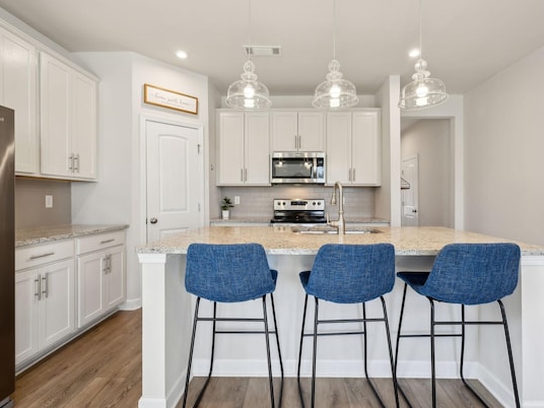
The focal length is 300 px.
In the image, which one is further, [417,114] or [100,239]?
[417,114]

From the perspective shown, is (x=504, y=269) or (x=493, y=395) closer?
(x=504, y=269)

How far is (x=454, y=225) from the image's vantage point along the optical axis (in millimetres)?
4310

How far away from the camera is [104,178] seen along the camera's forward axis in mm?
3190

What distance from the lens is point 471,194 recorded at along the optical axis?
4064mm

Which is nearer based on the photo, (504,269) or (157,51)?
(504,269)

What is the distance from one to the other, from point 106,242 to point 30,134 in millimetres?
1056

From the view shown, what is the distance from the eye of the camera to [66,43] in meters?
3.02

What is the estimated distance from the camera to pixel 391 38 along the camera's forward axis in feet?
8.99

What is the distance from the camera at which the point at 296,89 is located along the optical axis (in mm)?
4108

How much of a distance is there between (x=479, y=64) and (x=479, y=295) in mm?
3052

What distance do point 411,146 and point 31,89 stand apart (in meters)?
5.95

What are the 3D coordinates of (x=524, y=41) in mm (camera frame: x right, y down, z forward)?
(2433, -1570, 2756)

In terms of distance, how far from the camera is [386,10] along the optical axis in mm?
2345

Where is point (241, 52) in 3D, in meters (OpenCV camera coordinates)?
(-0.32, -1.58, 3.09)

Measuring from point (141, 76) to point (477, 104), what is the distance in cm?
421

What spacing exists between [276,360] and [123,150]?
2.55 meters

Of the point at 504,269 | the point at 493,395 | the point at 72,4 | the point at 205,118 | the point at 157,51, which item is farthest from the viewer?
the point at 205,118

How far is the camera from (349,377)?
75.8 inches

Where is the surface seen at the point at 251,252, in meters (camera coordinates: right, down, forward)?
(-0.10, 0.23, 1.44)

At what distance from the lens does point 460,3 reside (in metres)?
2.24

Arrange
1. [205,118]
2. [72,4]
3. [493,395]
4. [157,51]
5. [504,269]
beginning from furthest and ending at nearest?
[205,118], [157,51], [72,4], [493,395], [504,269]

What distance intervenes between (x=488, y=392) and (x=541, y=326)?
0.56m
